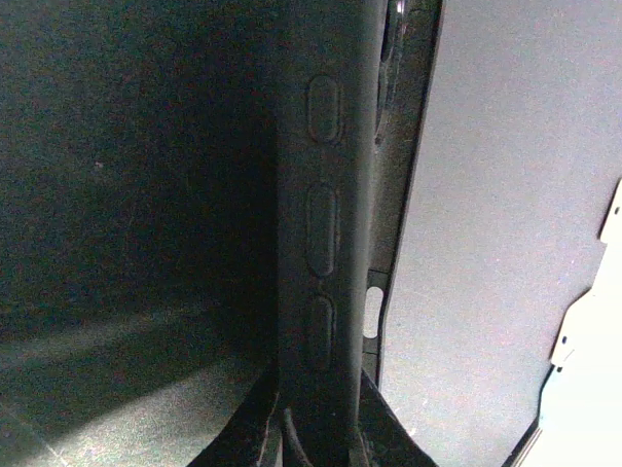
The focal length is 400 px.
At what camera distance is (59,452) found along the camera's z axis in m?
0.07

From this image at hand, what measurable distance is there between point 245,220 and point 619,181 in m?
0.51

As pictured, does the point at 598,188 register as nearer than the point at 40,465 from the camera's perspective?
No

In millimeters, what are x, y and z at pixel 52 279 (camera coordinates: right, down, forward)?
(-41, 7, 64)

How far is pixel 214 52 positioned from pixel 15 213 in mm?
41

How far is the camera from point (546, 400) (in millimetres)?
543

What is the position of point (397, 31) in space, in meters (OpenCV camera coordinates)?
(0.021, -0.050, 0.101)

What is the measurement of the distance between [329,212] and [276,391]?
0.126 feet

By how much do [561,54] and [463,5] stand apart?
0.337 ft

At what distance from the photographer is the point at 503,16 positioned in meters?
0.14

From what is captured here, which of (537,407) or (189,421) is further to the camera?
(537,407)

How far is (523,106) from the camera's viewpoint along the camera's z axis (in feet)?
0.58

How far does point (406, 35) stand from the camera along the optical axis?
0.343ft

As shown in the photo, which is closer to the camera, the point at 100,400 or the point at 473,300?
the point at 100,400

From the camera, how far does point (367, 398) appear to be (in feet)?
0.23

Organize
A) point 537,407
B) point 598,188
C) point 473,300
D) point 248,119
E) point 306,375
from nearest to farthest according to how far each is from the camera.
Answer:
point 306,375 < point 248,119 < point 473,300 < point 598,188 < point 537,407

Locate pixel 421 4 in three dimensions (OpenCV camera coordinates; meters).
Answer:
(0.029, -0.060, 0.106)

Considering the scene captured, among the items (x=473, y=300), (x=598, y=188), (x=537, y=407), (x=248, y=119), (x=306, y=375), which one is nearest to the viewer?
(x=306, y=375)

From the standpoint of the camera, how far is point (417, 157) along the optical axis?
12.7 cm

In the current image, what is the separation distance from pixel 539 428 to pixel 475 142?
0.60 m

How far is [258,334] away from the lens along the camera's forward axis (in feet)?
0.33

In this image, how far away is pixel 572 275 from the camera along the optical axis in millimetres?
408

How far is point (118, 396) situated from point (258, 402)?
3.0 cm
